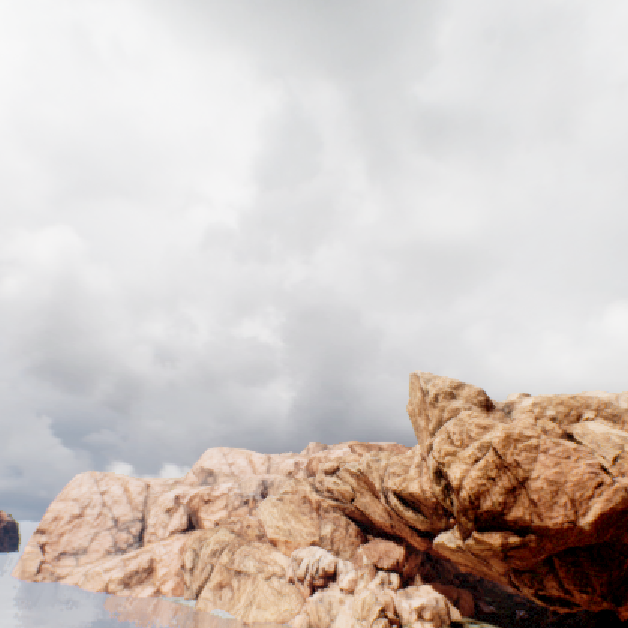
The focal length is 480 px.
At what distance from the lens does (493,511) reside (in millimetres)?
57967

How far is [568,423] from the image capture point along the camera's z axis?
70.0 m

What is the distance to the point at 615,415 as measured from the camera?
7008 centimetres

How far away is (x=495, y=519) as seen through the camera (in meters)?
58.8

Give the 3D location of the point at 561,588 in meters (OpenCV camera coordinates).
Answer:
(32.09, 36.24, 59.98)

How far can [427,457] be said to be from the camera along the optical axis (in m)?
68.3

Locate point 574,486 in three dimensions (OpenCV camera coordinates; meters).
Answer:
(30.73, 20.97, 55.88)

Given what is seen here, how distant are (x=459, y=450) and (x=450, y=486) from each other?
503 cm

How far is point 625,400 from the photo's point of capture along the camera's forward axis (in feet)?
241

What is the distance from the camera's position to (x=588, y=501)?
180ft

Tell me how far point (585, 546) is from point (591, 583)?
447cm

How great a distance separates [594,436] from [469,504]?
1996 centimetres

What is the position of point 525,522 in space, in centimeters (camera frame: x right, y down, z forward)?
(2556, 2585, 5666)

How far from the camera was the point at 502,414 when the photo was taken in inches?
2913

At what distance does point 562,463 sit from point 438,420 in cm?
1796

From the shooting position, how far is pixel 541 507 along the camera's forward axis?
5608 centimetres

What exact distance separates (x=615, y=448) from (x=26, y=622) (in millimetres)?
90243
